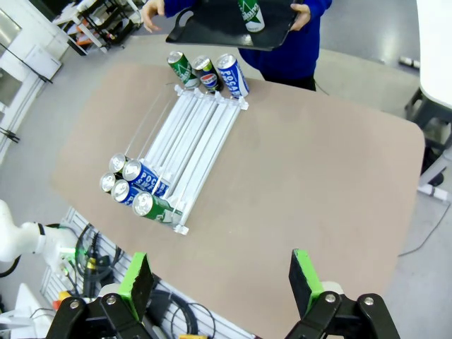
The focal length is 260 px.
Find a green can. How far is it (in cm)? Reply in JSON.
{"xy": [148, 206], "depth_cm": 50.2}
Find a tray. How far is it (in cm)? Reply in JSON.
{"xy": [215, 22], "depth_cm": 70.7}
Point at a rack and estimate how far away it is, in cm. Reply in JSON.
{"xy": [182, 148], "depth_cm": 69.1}
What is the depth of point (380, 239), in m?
0.461
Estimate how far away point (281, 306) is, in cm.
48.4
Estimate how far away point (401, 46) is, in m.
1.545
